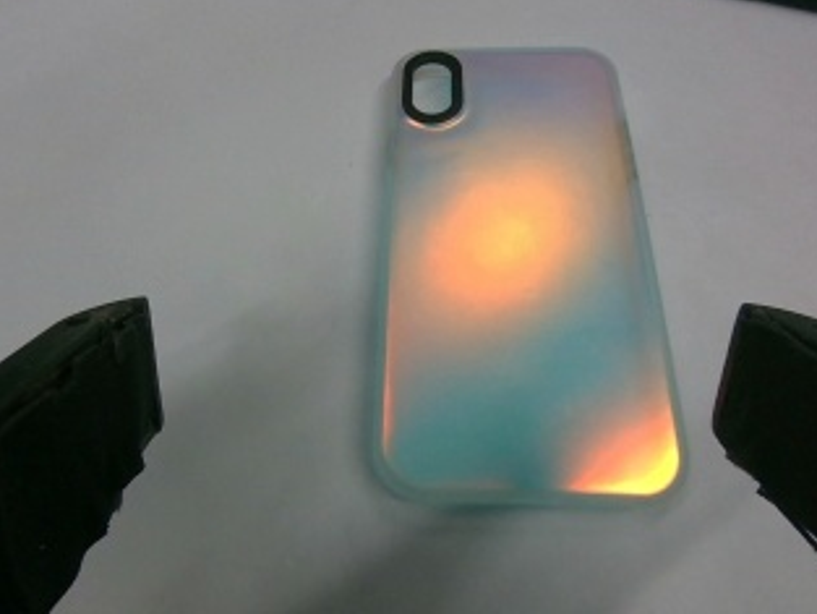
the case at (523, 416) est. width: 3.1 in.
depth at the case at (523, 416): 5.8 in.
